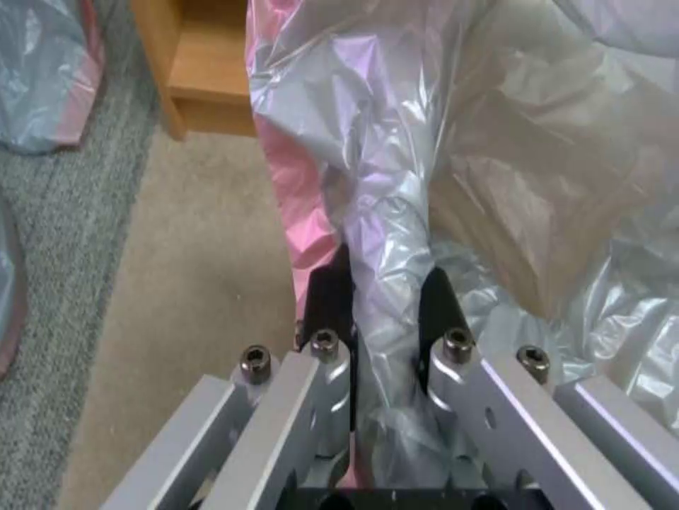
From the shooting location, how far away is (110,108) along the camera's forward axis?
18.64 inches

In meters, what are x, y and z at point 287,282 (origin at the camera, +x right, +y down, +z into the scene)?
(-0.067, 0.025, 0.420)

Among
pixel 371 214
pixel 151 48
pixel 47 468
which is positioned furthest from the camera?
pixel 151 48

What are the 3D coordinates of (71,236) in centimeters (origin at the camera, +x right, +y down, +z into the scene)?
(-32.3, -1.7, 40.6)

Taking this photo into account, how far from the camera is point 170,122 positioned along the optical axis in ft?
1.456

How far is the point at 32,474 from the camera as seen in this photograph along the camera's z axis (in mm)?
322

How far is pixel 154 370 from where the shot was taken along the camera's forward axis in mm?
366

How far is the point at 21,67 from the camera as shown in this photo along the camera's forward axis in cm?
42.0

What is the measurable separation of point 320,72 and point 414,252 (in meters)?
0.061

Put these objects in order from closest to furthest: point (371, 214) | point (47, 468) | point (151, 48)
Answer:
point (371, 214)
point (47, 468)
point (151, 48)

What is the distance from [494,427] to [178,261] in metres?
0.404

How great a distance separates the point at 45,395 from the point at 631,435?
0.460 m

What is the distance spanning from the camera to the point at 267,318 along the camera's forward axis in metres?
0.400

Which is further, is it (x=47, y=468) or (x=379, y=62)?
(x=47, y=468)

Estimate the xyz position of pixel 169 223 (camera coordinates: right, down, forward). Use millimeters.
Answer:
(-215, -29, 427)

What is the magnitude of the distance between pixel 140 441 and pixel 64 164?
11.35 inches

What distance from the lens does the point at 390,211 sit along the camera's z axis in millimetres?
120

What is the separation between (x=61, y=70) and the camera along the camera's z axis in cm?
42.8

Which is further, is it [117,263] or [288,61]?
[117,263]

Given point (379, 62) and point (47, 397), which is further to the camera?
point (47, 397)

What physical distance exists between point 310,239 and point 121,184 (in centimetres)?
39.8

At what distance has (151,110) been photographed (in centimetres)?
48.1
